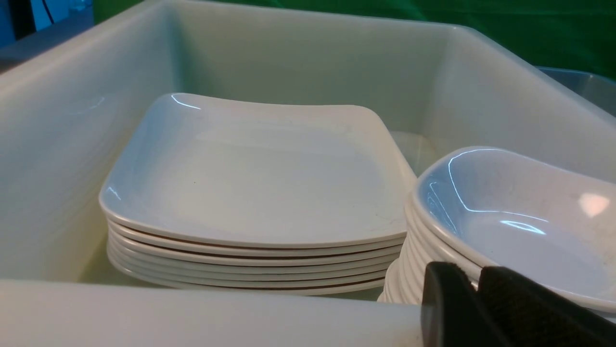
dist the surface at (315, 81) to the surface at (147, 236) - 34.2 cm
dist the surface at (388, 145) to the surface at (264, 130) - 12.2 cm
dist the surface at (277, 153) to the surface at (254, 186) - 6.1 cm
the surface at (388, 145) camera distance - 39.6 cm
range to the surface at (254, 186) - 33.7 cm
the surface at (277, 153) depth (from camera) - 38.8 cm
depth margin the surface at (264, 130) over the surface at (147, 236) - 15.0 cm
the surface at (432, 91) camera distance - 55.6 cm
